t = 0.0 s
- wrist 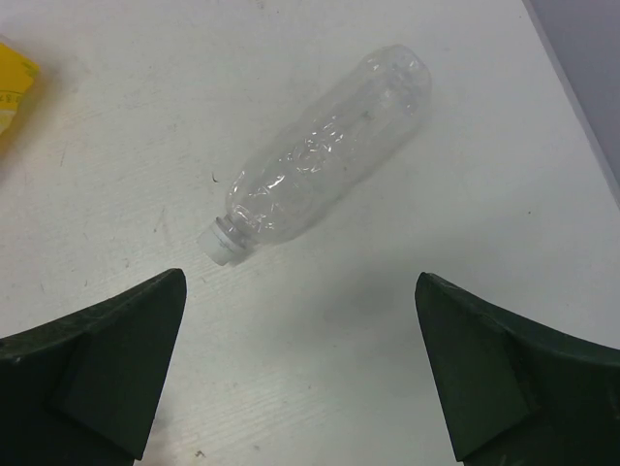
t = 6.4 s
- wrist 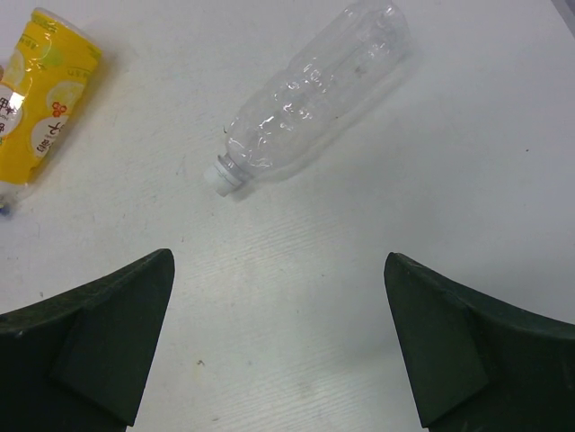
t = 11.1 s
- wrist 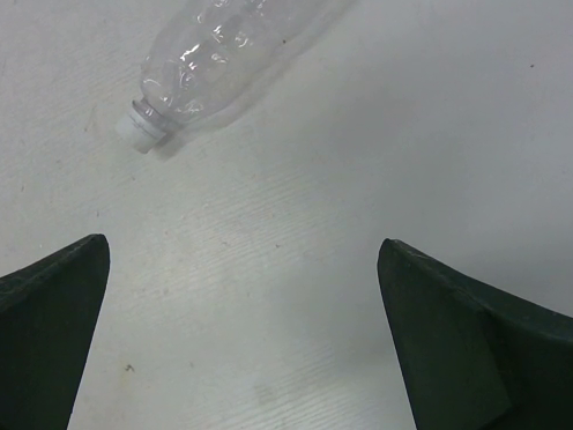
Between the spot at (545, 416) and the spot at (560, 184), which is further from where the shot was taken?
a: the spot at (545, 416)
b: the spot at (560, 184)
b

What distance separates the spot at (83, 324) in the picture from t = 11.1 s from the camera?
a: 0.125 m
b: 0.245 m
a

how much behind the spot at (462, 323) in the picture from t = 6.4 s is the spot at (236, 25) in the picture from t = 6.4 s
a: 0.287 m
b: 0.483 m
a

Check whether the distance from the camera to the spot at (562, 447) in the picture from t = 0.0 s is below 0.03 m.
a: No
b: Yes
a

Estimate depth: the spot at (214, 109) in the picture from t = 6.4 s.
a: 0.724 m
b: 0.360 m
b

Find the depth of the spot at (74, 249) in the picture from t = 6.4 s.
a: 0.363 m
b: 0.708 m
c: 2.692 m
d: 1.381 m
a

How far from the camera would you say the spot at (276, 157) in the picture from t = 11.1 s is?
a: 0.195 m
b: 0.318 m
b

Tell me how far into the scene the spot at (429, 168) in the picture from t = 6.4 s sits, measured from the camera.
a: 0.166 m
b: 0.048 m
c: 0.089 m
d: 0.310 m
d

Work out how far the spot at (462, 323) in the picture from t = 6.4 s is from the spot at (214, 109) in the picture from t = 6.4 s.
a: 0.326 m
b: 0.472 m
a

